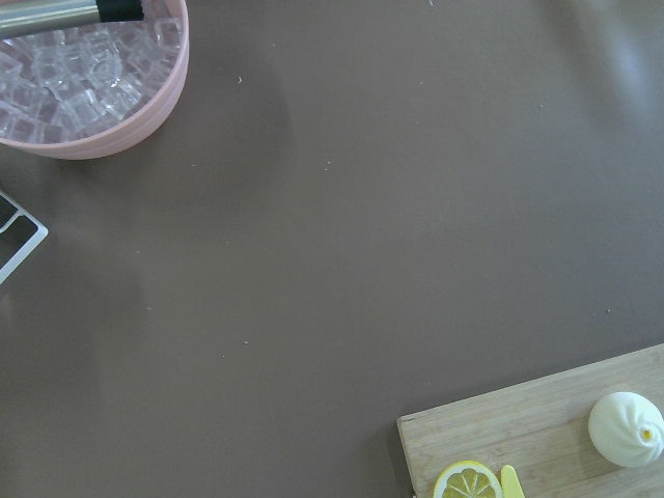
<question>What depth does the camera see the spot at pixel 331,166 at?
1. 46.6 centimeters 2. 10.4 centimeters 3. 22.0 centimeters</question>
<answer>1</answer>
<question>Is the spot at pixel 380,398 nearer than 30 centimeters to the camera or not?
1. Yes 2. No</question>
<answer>2</answer>
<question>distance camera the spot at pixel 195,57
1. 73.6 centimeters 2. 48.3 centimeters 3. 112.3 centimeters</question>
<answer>2</answer>
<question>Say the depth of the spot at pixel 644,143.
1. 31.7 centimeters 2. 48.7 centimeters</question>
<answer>2</answer>
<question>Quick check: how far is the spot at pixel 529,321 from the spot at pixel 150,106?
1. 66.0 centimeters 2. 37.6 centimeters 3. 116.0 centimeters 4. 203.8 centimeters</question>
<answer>2</answer>
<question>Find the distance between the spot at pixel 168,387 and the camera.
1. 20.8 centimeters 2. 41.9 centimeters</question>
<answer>2</answer>
